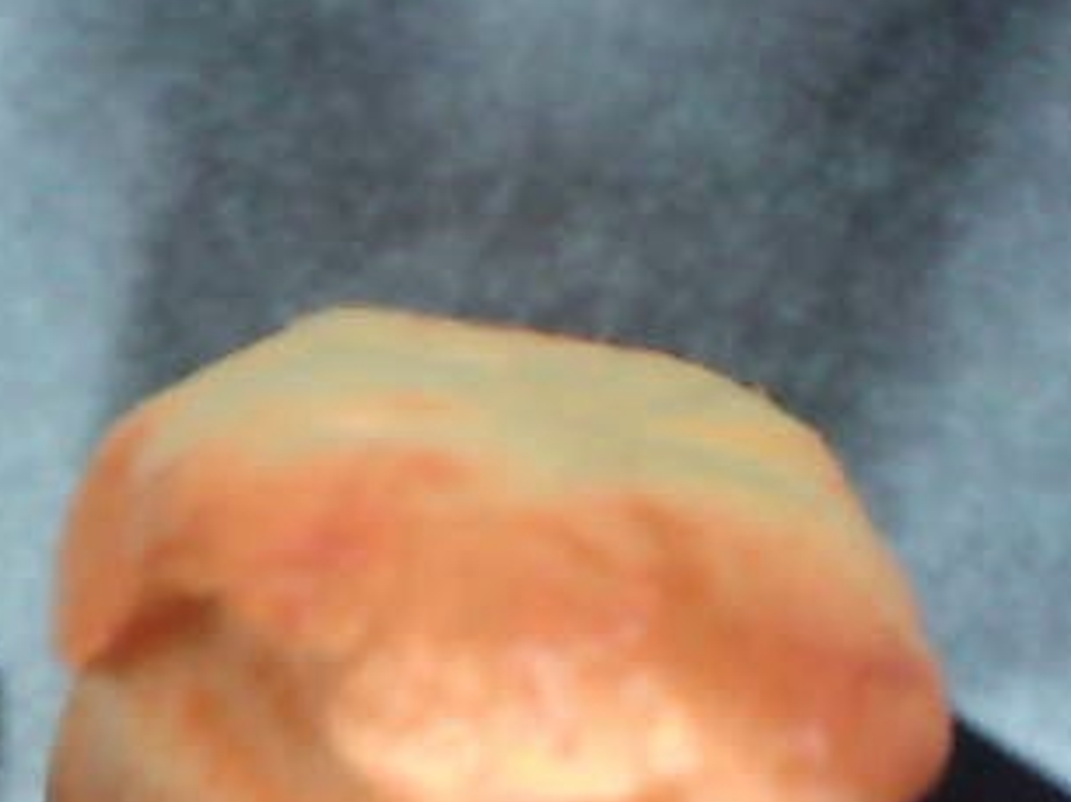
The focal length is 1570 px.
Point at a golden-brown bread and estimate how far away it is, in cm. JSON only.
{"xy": [502, 719], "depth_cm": 8.6}
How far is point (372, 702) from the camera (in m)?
0.087
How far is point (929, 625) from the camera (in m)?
0.127
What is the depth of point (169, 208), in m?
0.123
